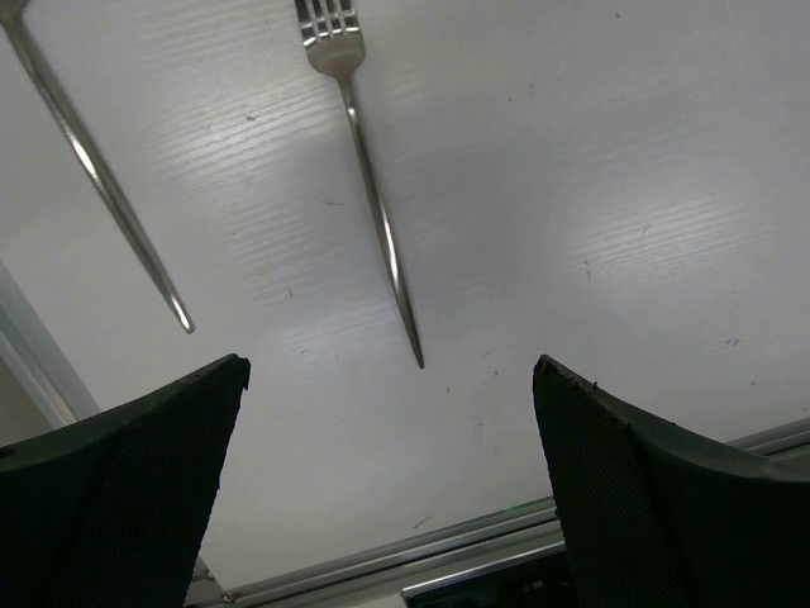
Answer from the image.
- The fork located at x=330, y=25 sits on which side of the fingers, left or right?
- Going by the photo, left.
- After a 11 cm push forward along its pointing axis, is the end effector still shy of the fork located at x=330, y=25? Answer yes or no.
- Yes
